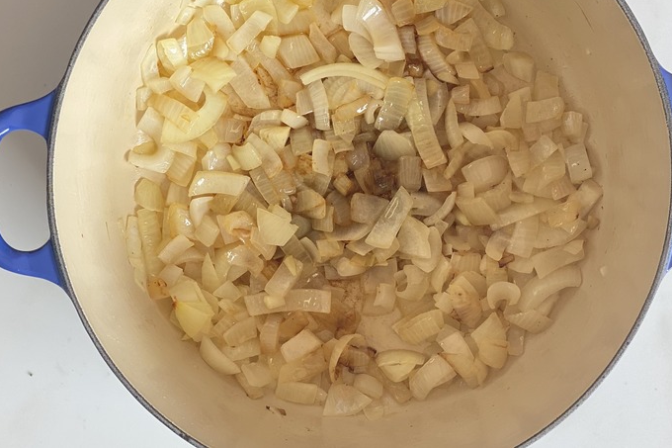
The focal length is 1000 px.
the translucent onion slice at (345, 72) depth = 0.480 m.
